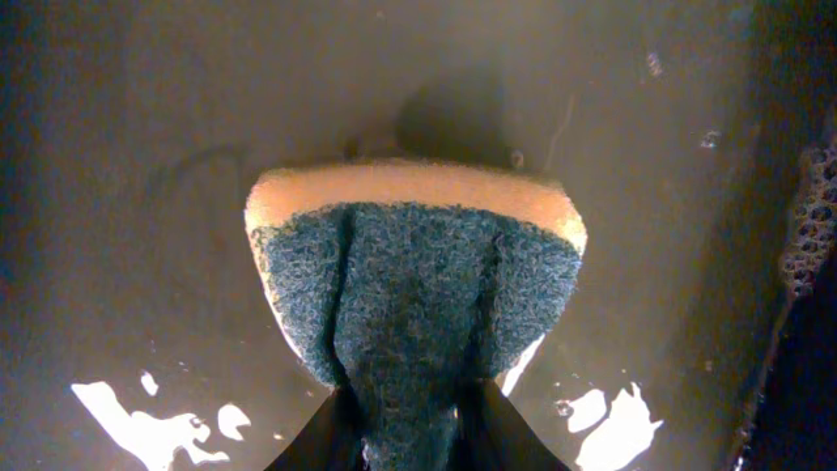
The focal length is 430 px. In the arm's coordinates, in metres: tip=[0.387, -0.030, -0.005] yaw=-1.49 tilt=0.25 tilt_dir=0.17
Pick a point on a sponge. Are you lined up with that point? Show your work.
Sponge: at (416, 254)
Spot straight below the gripper: (414, 386)
Offset right in the image ≈ 0.001 m
Offset up in the image ≈ 0.034 m
Image right, in the arm's axes = (cos(yaw), sin(yaw)) = (cos(-1.49), sin(-1.49)) = (0.081, -0.997)
Image up, in the arm's axes = (-sin(yaw), cos(yaw)) = (0.997, 0.081)
Move = offset right × image right + offset up × image up = 0.001 × (0.081, -0.997) + 0.034 × (0.997, 0.081) = (0.034, 0.002) m
Goal = tip + move = (0.387, -0.030) + (0.034, 0.002) = (0.421, -0.028) m
Length of the move = √(0.034² + 0.002²) = 0.034 m
Lined up (within 0.02 m)? 0.034 ≥ 0.02, so no
